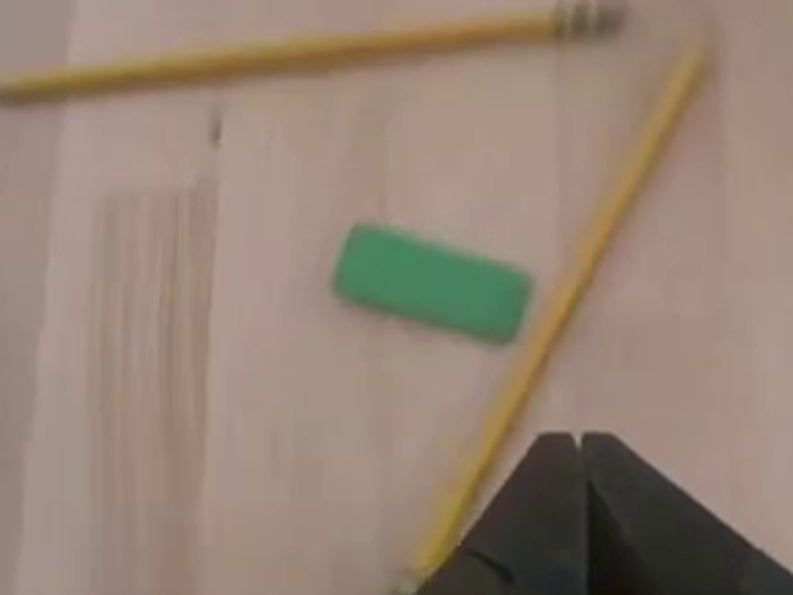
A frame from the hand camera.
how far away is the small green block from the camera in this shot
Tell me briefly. Roughly 231 mm.
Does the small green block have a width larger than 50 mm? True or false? false
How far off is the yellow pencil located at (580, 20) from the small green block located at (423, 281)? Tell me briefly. They're about 89 mm apart.
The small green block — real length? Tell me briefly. Probably 50 mm.
